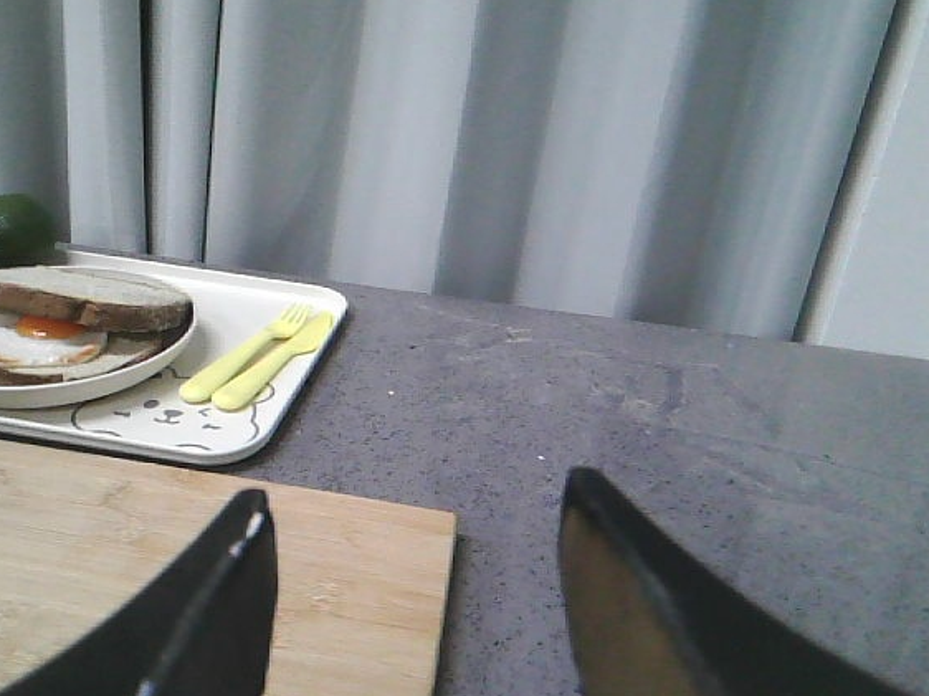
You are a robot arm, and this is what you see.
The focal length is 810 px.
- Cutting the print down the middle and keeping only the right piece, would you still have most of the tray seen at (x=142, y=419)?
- No
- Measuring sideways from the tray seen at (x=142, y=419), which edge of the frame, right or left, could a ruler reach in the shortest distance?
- Left
